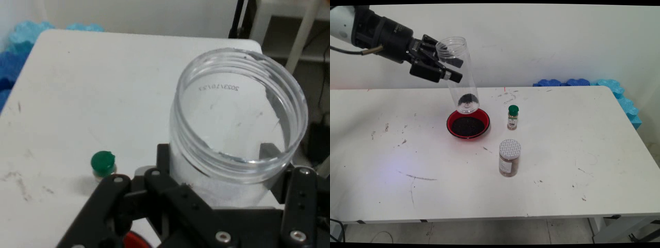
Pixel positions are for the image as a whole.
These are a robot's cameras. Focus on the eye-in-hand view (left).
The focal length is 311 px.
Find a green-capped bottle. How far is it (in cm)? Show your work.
Location: (103, 164)
Opposite edges: (91, 164), (115, 164)
Size in pixels = 115 - 91 = 24 px
Real size ~ 3.7 cm
Distance = focal length * real size / size in pixels = 311 * 3.7 / 24 = 47.9 cm
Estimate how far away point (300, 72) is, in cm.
163.6
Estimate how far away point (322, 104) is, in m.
1.49
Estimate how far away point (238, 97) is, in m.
0.18
